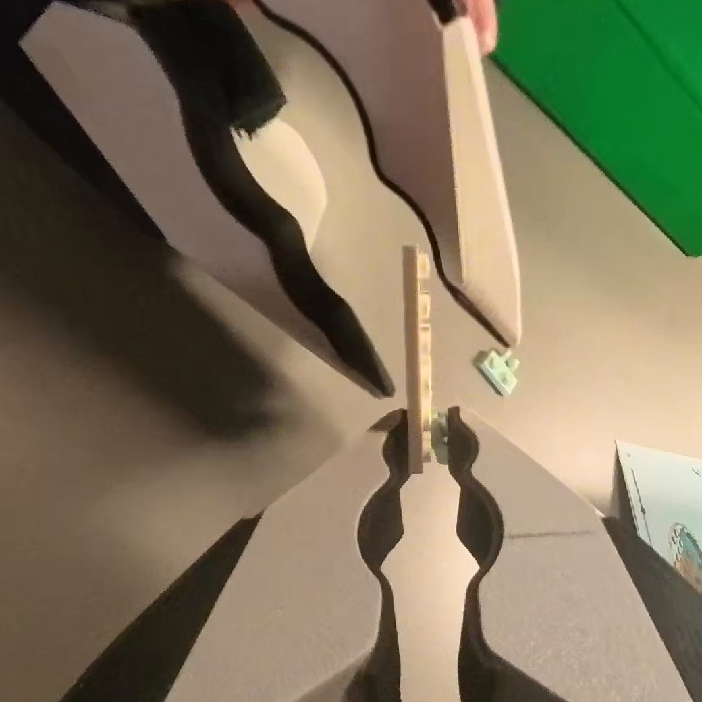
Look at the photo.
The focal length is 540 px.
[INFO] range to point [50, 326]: 14.1 cm
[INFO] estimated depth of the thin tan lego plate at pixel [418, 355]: 11.8 cm
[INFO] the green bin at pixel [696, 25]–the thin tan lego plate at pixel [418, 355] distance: 18.9 cm
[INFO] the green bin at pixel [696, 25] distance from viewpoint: 21.2 cm
